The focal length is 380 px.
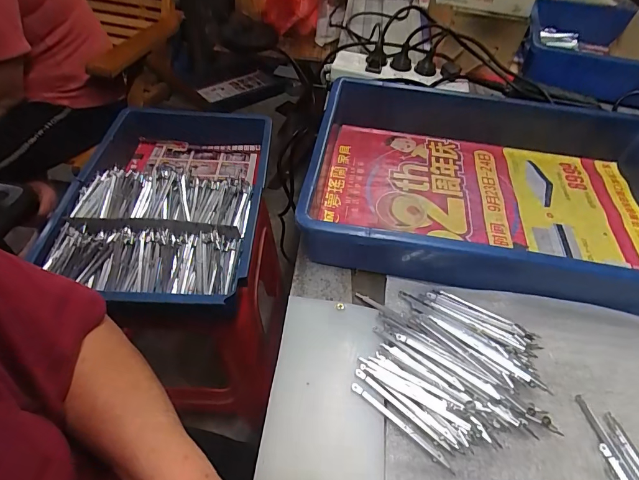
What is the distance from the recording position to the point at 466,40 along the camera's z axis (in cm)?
59.1

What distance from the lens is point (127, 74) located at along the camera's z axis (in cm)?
98.0

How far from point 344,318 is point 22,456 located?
24.2 centimetres

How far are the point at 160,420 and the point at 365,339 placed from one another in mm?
174

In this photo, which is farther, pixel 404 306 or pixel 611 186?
pixel 611 186

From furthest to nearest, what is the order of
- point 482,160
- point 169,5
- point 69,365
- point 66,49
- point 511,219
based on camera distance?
point 169,5, point 66,49, point 482,160, point 511,219, point 69,365

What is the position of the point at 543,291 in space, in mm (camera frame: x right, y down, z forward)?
(219, 50, 372)

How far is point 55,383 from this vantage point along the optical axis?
24.5cm

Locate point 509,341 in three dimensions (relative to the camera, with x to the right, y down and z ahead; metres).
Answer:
(0.166, 0.089, 0.333)

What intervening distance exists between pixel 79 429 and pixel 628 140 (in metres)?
0.660

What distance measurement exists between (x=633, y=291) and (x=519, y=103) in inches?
10.42

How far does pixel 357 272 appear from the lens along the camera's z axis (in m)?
0.403

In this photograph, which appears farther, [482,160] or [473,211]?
[482,160]

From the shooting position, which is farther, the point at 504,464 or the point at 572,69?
the point at 572,69

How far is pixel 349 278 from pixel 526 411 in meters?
0.192

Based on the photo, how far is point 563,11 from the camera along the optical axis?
0.763 meters

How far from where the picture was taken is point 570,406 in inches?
12.74

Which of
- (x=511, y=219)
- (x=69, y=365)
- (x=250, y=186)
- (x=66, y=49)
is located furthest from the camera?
(x=66, y=49)

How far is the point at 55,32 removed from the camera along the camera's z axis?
0.790 m

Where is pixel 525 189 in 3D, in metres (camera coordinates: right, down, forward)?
(0.261, -0.063, 0.481)

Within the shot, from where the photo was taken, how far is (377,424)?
0.302 metres

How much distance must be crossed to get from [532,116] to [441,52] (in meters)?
0.216

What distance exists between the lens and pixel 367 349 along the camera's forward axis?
0.333 m
